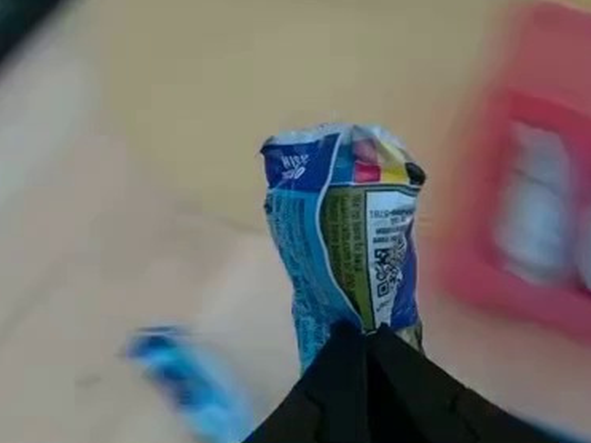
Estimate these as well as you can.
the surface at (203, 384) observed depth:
27 centimeters
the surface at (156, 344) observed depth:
28 centimeters
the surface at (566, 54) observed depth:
38 centimeters
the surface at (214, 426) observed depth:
26 centimeters
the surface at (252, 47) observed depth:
37 centimeters
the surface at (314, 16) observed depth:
38 centimeters
